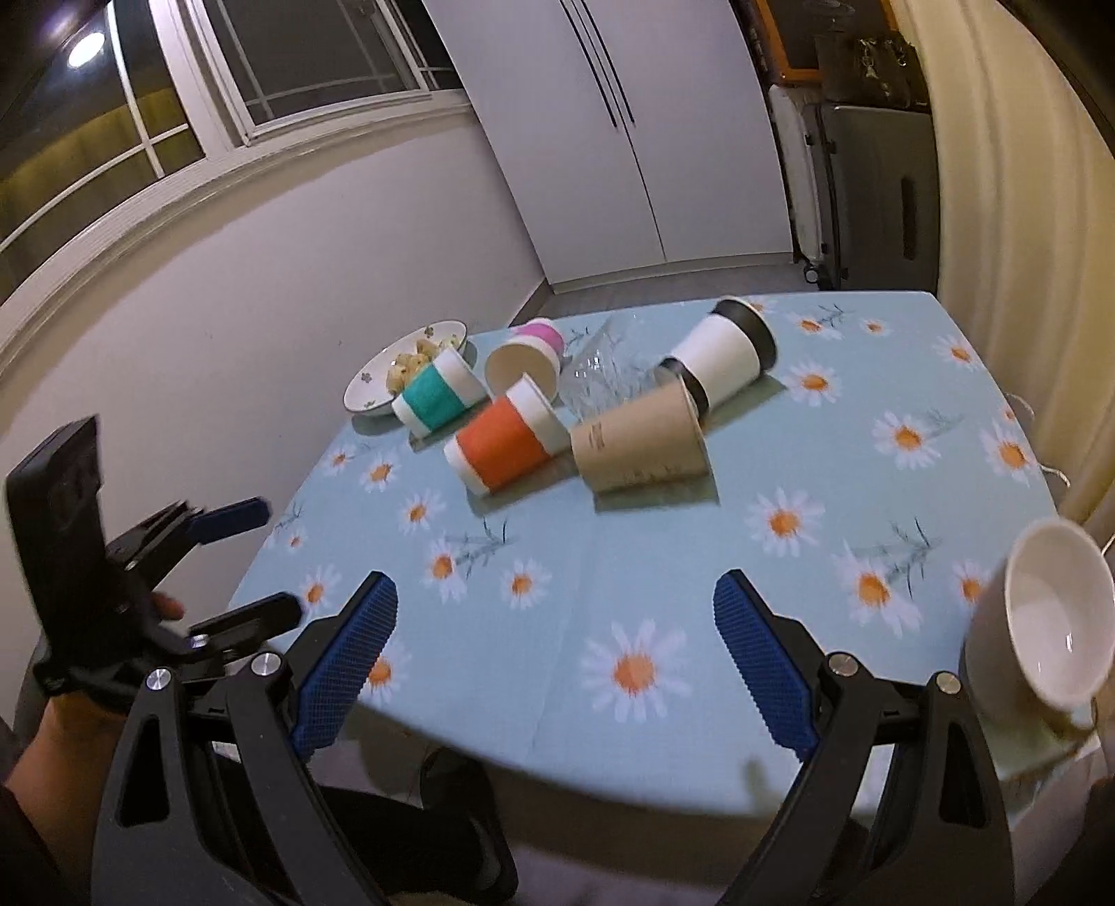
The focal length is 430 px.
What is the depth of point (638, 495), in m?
0.309
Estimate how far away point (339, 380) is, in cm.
85.4
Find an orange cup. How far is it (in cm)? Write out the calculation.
Location: (505, 439)
Opposite edges: (461, 476), (551, 407)
Apparent size = √((551 − 461)² + (476 − 407)²) = 113 px
Physical size ≈ 8.9 cm
Distance from the camera = focal length × physical size / apparent size = 430 × 8.9 / 113 = 33.9 cm
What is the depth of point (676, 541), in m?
0.271
